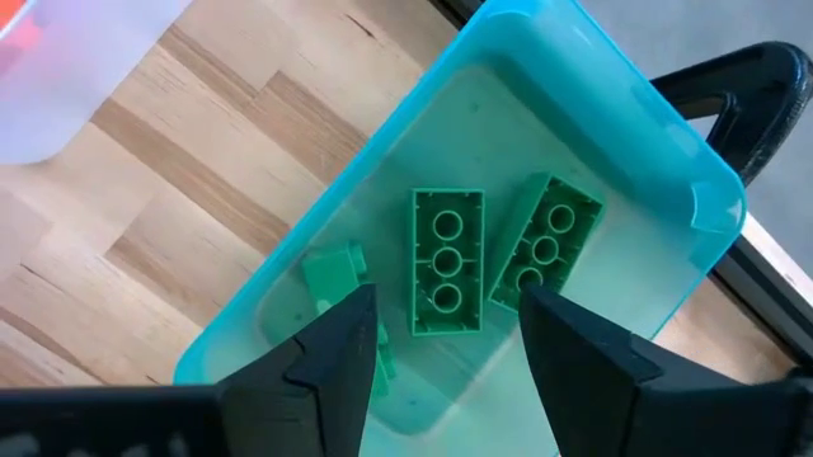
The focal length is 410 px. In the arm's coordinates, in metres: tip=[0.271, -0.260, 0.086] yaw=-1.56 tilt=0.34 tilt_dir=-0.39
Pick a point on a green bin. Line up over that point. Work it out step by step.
Green bin: at (661, 165)
Where the gripper would land: (418, 264)
Offset right in the picture ≈ 0.102 m
Offset up in the picture ≈ 0.043 m
Picture right, in the arm's axes = (cos(yaw), sin(yaw)) = (cos(-1.56), sin(-1.56)) = (0.011, -1.000)
Picture up, in the arm's axes = (-sin(yaw), cos(yaw)) = (1.000, 0.011)
Move = offset right × picture right + offset up × picture up = 0.102 × (0.011, -1.000) + 0.043 × (1.000, 0.011) = (0.044, -0.102) m
New position = tip + move = (0.271, -0.260) + (0.044, -0.102) = (0.315, -0.362) m
Length of the move = √(0.044² + (-0.102)²) = 0.111 m
Lined up before moving (within 0.02 m)? 0.111 ≥ 0.02, so no
